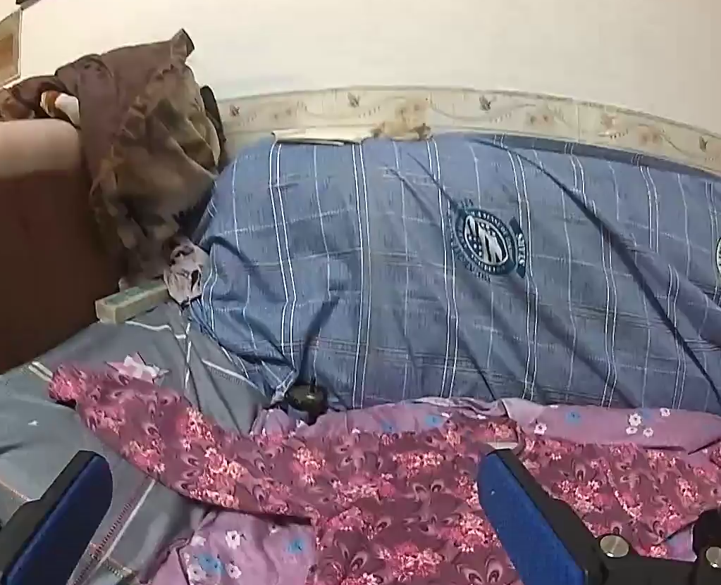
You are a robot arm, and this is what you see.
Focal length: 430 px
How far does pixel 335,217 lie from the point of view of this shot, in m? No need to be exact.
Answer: 0.71 meters
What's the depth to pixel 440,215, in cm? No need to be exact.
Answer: 68 centimeters
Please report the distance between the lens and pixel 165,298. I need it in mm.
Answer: 738 millimeters
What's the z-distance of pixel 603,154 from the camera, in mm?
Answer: 732 millimeters
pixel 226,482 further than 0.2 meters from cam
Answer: yes
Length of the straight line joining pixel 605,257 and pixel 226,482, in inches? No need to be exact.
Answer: 25 inches
